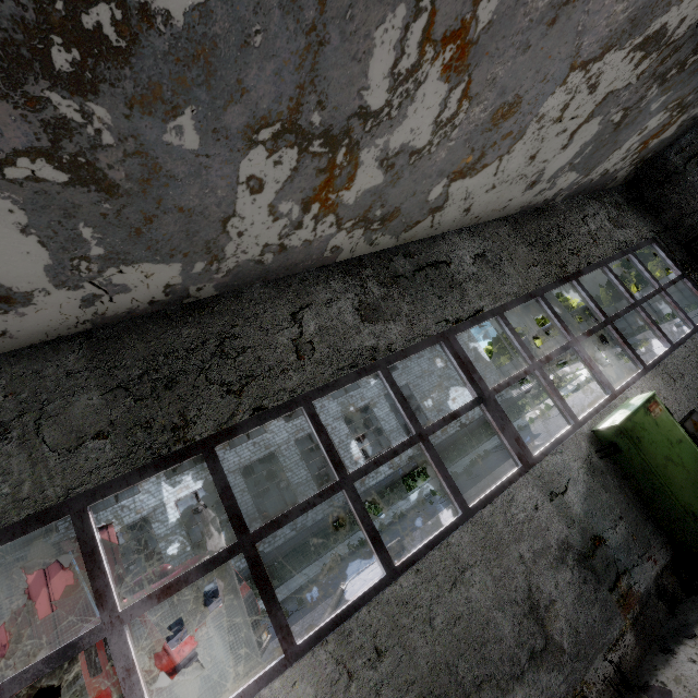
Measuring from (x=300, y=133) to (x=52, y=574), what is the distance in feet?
39.9

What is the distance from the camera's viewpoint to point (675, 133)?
8.59 m

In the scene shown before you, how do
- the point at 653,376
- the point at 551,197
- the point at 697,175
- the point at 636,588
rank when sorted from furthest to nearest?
the point at 697,175 → the point at 551,197 → the point at 653,376 → the point at 636,588

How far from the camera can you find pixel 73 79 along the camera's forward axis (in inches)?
84.7

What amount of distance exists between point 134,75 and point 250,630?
989cm

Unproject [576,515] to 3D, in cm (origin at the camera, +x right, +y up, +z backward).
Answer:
(336, -246, -516)

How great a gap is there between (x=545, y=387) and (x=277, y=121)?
5799mm

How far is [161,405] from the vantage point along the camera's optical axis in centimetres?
413

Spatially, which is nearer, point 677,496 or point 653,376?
point 677,496

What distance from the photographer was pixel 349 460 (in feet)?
92.6

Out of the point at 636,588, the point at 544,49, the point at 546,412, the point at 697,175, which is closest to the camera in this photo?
the point at 544,49

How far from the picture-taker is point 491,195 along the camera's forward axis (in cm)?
653

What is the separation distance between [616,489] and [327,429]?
80.0ft

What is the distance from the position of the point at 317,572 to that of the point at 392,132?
60.5ft

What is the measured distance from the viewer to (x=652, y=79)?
18.6 feet

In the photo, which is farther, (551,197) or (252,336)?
(551,197)

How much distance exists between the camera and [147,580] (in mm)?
8453

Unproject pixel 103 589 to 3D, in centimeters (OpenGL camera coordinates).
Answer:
(-236, -231, -335)

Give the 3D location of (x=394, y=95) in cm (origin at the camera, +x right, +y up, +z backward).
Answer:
(45, 250, -344)

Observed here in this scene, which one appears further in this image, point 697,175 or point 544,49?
point 697,175

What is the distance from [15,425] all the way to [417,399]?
101ft

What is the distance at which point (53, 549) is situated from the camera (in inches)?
368

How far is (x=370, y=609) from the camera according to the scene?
3895 millimetres
